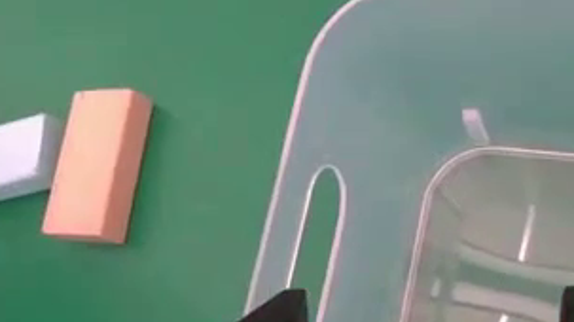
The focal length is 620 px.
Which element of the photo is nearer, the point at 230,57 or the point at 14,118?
the point at 230,57

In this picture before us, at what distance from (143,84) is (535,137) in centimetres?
16.6

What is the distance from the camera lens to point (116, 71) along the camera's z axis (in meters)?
0.285

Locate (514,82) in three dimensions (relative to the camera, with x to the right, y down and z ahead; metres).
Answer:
(0.062, -0.021, 0.161)

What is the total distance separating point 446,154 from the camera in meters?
0.202

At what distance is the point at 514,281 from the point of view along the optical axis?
18.1 centimetres

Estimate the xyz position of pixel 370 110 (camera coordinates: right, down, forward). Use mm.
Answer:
(23, -13, 165)

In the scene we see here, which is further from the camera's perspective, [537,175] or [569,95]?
[537,175]

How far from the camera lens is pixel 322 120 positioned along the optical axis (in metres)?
0.145

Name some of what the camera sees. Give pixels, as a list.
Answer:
- clear tray [370,148]

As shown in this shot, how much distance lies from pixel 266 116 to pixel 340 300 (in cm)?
7.9

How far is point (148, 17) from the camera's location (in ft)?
0.942

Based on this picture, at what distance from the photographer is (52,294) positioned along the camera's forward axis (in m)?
0.258

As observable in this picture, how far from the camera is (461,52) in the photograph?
15.2 cm

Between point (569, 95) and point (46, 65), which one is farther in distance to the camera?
point (46, 65)

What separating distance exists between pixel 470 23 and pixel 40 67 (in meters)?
0.228

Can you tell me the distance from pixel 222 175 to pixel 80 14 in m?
0.122

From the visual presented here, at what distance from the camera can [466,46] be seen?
15.0 cm
